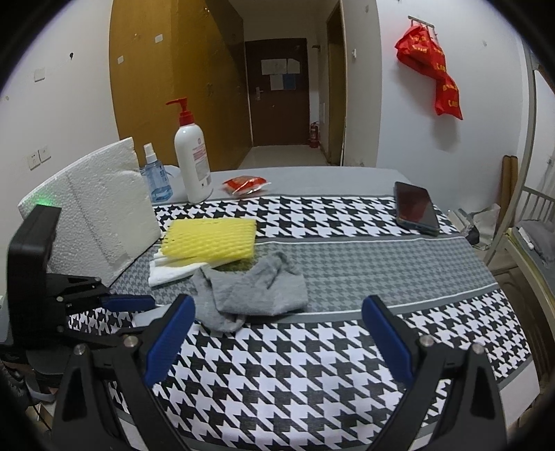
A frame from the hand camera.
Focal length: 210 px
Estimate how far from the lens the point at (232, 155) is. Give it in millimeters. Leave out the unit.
2439
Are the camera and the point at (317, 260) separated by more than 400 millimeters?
No.
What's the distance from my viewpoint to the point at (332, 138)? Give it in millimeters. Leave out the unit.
2473
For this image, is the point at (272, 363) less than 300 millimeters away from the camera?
Yes.
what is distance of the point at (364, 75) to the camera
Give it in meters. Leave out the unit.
1.05
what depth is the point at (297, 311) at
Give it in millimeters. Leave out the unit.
189
